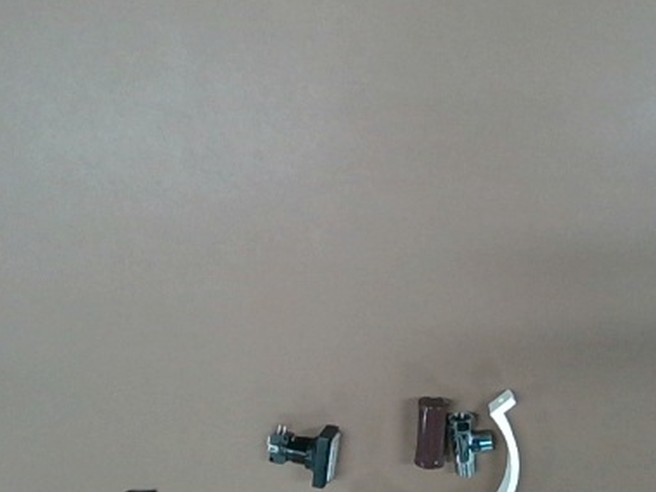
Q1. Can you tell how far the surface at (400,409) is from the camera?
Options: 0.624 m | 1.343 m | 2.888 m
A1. 0.624 m

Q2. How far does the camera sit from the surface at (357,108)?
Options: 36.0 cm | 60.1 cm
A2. 60.1 cm

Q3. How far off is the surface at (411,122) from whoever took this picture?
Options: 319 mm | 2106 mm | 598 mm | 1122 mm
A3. 598 mm

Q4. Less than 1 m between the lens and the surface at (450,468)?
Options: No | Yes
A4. Yes

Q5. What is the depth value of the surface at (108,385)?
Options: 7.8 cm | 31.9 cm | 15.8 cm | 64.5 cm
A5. 64.5 cm

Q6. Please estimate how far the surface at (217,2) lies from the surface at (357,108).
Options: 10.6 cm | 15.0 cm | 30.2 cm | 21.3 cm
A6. 15.0 cm

